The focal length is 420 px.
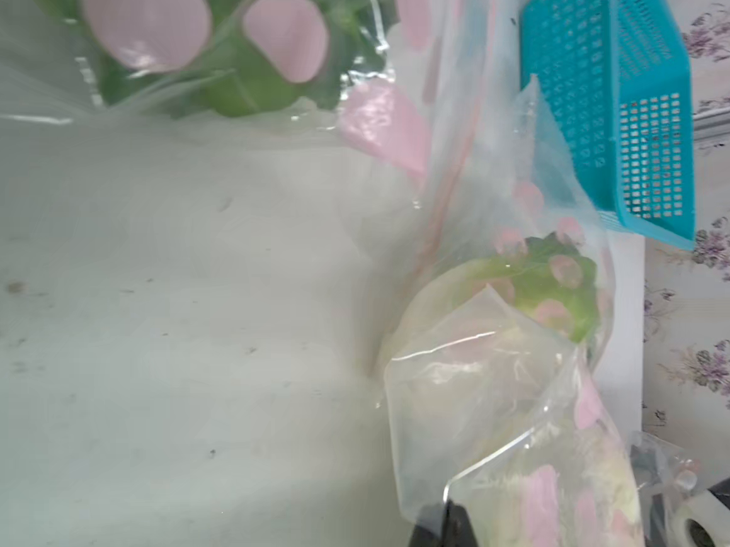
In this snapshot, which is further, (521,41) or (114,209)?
(521,41)

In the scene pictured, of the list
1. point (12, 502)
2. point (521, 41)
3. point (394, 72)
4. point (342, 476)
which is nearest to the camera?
point (394, 72)

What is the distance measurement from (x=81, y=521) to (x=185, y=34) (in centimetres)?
17.2

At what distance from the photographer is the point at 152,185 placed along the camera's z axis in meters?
0.202

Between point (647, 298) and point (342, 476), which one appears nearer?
point (342, 476)

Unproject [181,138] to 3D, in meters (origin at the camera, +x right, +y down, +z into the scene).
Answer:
(-0.078, -0.056, 0.210)

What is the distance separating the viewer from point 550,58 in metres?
0.379

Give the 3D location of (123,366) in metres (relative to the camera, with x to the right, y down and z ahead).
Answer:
(-0.095, 0.036, 0.194)

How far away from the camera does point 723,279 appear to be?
2.164 feet

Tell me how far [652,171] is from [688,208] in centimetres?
7.2

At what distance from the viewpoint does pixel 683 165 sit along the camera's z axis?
52.8 centimetres

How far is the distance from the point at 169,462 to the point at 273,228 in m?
0.111

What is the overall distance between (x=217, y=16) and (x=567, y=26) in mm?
360

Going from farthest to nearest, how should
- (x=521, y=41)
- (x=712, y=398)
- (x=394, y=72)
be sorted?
(x=712, y=398), (x=521, y=41), (x=394, y=72)

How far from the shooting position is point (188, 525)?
0.677ft

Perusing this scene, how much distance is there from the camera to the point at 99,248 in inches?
7.51

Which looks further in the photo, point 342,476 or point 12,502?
point 342,476

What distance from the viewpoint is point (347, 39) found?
13.4 centimetres

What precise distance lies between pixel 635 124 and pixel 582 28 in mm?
315

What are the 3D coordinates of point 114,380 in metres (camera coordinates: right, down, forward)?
(-0.097, 0.041, 0.192)

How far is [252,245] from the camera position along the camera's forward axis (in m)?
0.228

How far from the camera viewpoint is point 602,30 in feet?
1.073

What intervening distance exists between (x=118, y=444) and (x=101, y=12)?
0.494ft
